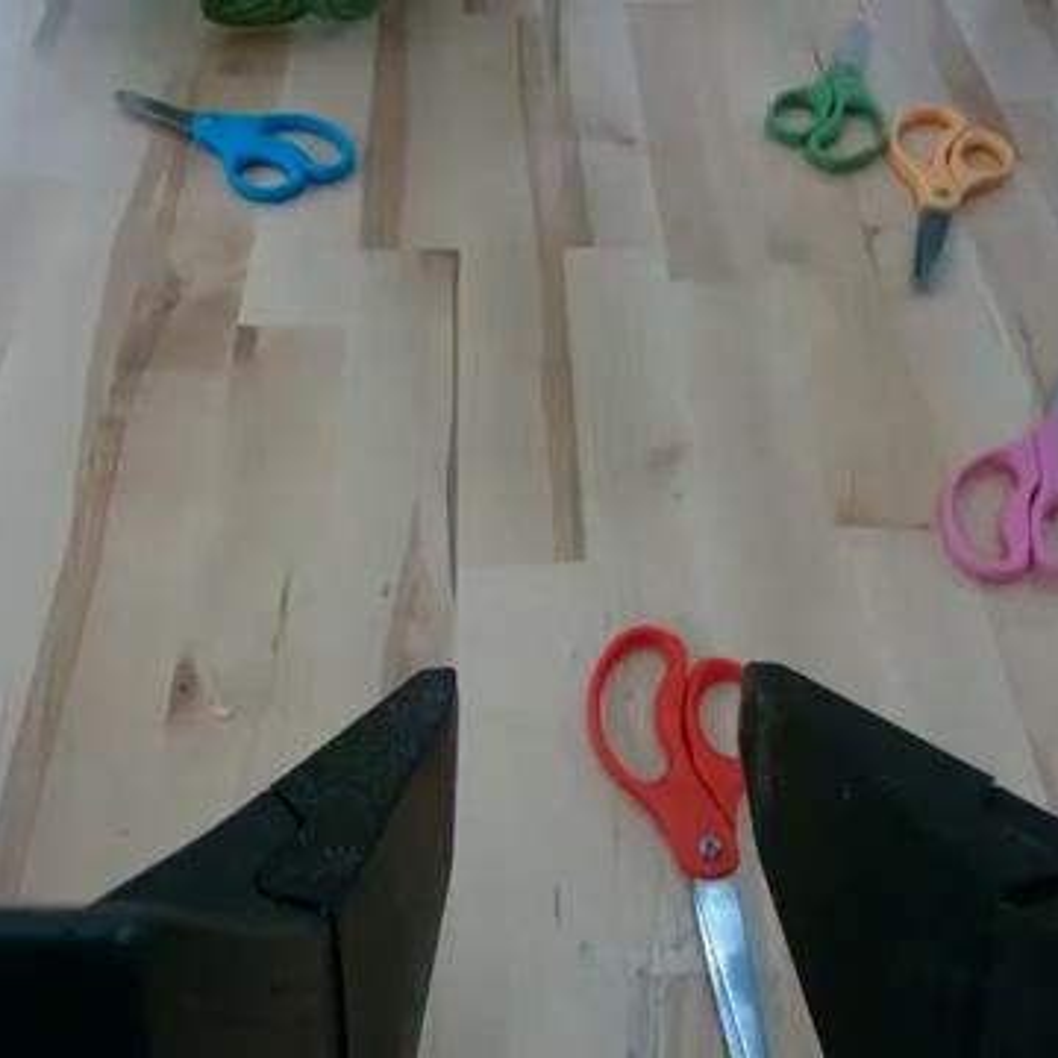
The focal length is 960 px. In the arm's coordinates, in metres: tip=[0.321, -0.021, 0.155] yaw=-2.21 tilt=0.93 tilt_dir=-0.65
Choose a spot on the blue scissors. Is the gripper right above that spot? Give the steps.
Blue scissors: at (242, 136)
Where the gripper would land: (543, 960)
Error right in the image ≈ -0.133 m
Error up in the image ≈ 0.346 m
Image right, in the arm's axes = (cos(yaw), sin(yaw)) = (cos(-2.21), sin(-2.21)) = (-0.597, -0.803)
Image up, in the arm's axes = (-sin(yaw), cos(yaw)) = (0.803, -0.597)
Move = error right · image right + error up · image up = -0.133 · (-0.597, -0.803) + 0.346 · (0.803, -0.597) = (0.357, -0.100) m
Target = tip + move = (0.321, -0.021) + (0.357, -0.100) = (0.678, -0.121) m
Length of the move = √(0.357² + (-0.100)²) = 0.371 m
Lined up (within 0.02 m)? 0.371 ≥ 0.02, so no
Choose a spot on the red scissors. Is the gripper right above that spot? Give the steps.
Red scissors: at (692, 797)
Where the gripper would land: (543, 960)
Error right in the image ≈ 0.043 m
Error up in the image ≈ 0.043 m
Image right, in the arm's axes = (cos(yaw), sin(yaw)) = (cos(-2.21), sin(-2.21)) = (-0.597, -0.803)
Image up, in the arm's axes = (-sin(yaw), cos(yaw)) = (0.803, -0.597)
Move = error right · image right + error up · image up = 0.043 · (-0.597, -0.803) + 0.043 · (0.803, -0.597) = (0.009, -0.060) m
Target = tip + move = (0.321, -0.021) + (0.009, -0.060) = (0.330, -0.081) m
Length of the move = √(0.009² + (-0.060)²) = 0.061 m
Lined up (within 0.02 m)? 0.061 ≥ 0.02, so no
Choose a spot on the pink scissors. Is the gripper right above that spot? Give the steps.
Pink scissors: at (1044, 459)
Where the gripper would land: (543, 960)
Error right in the image ≈ 0.181 m
Error up in the image ≈ 0.166 m
Image right, in the arm's axes = (cos(yaw), sin(yaw)) = (cos(-2.21), sin(-2.21)) = (-0.597, -0.803)
Image up, in the arm's axes = (-sin(yaw), cos(yaw)) = (0.803, -0.597)
Move = error right · image right + error up · image up = 0.181 · (-0.597, -0.803) + 0.166 · (0.803, -0.597) = (0.025, -0.244) m
Target = tip + move = (0.321, -0.021) + (0.025, -0.244) = (0.346, -0.265) m
Length of the move = √(0.025² + (-0.244)²) = 0.245 m
Lined up (within 0.02 m)? 0.245 ≥ 0.02, so no
